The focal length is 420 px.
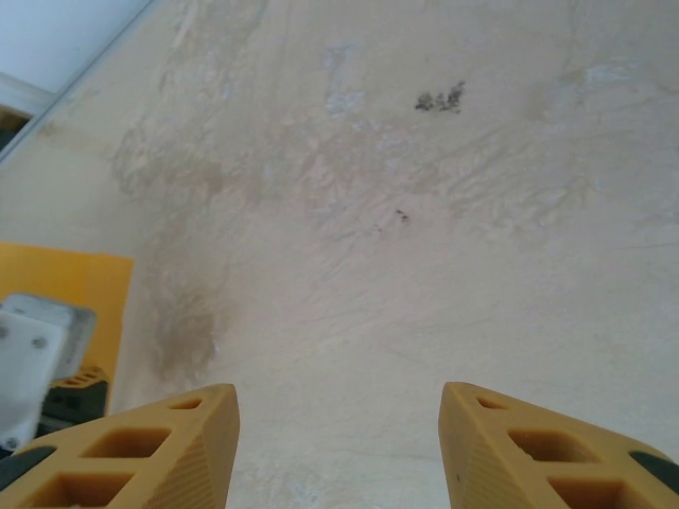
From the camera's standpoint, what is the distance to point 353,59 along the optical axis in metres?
0.293

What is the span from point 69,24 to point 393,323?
20.95 inches

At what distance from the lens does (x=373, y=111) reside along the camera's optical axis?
0.279 metres

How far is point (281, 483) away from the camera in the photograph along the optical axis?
0.284 metres

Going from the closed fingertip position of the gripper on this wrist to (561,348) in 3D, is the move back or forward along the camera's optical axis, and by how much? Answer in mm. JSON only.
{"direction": "forward", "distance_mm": 112}

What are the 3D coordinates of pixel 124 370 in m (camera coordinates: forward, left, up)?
(0.393, 0.201, -0.112)

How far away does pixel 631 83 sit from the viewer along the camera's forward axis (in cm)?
20.2

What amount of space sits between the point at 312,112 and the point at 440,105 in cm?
9.8

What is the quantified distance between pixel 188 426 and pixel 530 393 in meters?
0.190

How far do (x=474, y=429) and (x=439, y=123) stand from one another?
0.704 feet

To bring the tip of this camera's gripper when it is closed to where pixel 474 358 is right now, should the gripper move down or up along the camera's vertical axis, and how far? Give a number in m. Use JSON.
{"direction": "down", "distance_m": 0.024}

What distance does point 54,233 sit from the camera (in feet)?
1.636

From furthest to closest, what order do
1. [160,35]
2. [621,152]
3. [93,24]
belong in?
[93,24]
[160,35]
[621,152]

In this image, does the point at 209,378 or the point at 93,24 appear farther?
the point at 93,24

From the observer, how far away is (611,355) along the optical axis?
0.636ft

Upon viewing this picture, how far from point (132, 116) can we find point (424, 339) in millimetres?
383

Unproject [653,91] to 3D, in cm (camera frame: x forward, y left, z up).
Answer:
(19.8, -15.1, 7.6)

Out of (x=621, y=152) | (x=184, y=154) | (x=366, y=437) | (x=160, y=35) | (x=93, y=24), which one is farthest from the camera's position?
(x=93, y=24)

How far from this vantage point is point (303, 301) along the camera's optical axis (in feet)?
0.956

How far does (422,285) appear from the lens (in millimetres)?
247

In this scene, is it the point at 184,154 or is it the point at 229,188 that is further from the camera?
the point at 184,154

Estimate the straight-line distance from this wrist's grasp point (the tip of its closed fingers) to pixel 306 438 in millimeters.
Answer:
206

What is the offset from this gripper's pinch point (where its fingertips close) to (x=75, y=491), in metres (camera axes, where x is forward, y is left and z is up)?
(-0.033, 0.039, -0.001)

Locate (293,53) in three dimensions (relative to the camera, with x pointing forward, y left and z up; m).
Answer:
(0.324, 0.034, 0.155)

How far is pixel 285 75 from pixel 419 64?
0.367 ft

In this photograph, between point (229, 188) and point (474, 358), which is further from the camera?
point (229, 188)

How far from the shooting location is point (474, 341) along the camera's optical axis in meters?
0.228
